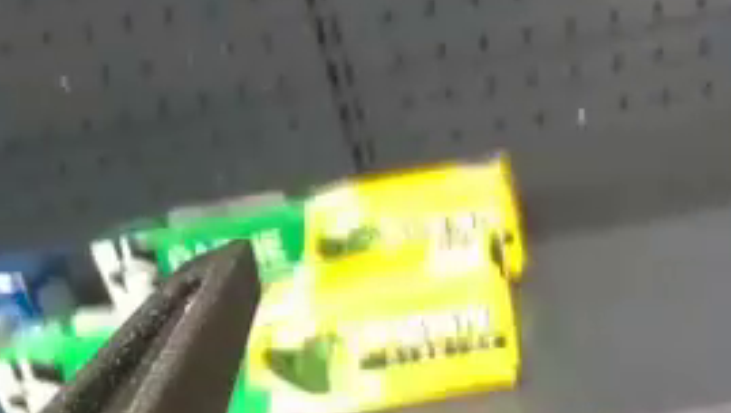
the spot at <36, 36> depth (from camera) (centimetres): 42
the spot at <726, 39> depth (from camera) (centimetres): 44
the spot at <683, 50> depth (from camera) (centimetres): 45
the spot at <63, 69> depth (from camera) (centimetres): 42
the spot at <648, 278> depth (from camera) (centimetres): 35
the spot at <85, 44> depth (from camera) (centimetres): 42
